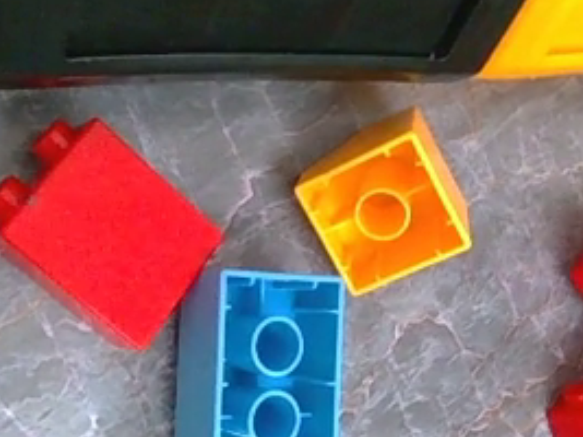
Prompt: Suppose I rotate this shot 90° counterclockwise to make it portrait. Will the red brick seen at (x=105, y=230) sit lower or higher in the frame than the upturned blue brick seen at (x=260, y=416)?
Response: Lower

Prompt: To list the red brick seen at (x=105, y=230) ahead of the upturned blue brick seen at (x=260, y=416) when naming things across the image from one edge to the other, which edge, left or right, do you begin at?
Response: Left

